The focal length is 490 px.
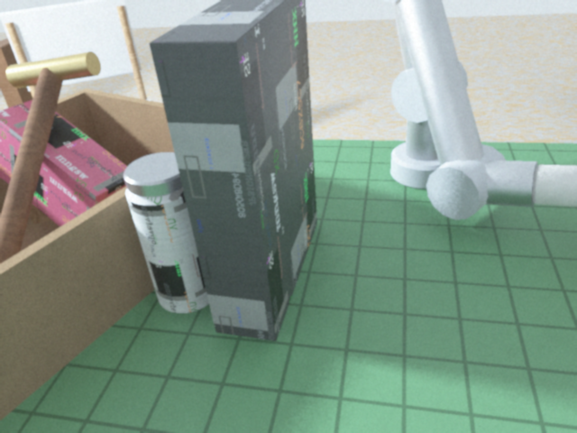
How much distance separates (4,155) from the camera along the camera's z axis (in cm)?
58.0

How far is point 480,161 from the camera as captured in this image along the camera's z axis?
54.2cm

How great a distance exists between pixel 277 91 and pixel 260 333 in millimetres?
218

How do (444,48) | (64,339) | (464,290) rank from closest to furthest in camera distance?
(64,339), (464,290), (444,48)

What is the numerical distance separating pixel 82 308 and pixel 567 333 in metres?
0.440

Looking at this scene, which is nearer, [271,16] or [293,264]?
[271,16]

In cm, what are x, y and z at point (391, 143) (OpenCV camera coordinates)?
(16.3, -11.4, 76.9)

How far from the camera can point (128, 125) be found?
704mm

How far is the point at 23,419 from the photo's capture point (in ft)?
1.329

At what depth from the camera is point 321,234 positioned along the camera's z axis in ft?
1.926

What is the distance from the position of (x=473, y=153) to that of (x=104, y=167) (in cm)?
41.4

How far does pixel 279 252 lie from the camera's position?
441 mm

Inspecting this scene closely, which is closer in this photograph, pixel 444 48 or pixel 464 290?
pixel 464 290

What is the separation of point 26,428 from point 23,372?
0.045m

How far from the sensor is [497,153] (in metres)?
0.558

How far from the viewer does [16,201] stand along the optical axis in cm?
49.7

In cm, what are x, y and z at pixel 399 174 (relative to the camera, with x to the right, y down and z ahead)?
(15.0, -5.6, 65.7)
